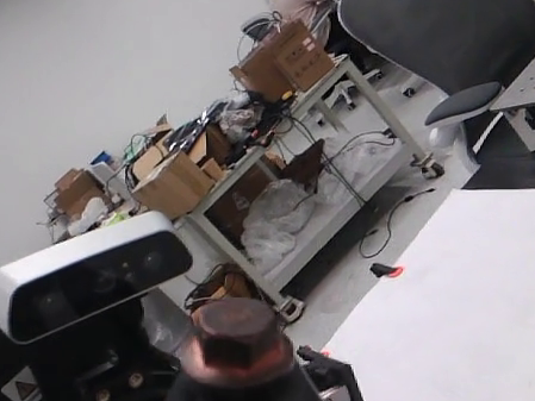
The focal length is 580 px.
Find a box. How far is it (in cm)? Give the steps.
Pixel: (176, 185)
Opposite edges: (155, 170), (192, 207)
Span in pixels = sqrt((192 - 155)^2 + (207 - 170)^2) = 52 px
Physical span: about 19.1 cm
Depth = focal length * physical span / span in pixels = 580 * 19.1 / 52 = 213.0 cm
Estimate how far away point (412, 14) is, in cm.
142.2
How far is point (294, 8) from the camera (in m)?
2.701
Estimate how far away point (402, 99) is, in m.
3.175
